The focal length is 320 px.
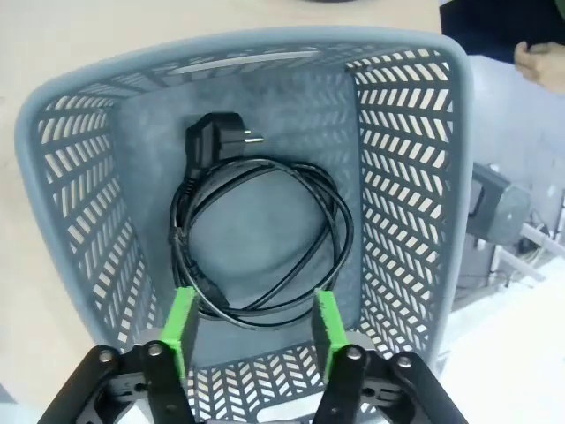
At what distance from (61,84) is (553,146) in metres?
2.530

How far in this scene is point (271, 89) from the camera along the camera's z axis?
0.769 feet

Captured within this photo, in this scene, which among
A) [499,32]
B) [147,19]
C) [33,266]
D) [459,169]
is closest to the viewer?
[459,169]

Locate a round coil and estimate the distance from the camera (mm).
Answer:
(260,243), 282 mm

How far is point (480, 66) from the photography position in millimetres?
1254

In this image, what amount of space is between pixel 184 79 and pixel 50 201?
0.412ft

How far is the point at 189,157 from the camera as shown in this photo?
224mm

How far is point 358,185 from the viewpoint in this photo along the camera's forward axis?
287 mm

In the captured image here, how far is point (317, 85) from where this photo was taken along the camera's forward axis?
0.241 meters

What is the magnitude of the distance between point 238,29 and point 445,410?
0.256 m

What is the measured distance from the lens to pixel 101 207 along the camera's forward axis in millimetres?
179

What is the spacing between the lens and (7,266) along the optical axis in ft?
0.739

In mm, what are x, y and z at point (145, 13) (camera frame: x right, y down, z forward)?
(-103, -153, 189)

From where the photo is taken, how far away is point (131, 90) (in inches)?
6.84

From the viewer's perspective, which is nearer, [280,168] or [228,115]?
[228,115]

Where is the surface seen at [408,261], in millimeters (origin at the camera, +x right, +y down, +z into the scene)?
(99, 33, 238)

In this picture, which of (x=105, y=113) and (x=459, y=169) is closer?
(x=459, y=169)

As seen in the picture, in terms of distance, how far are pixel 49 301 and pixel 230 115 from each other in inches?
9.84
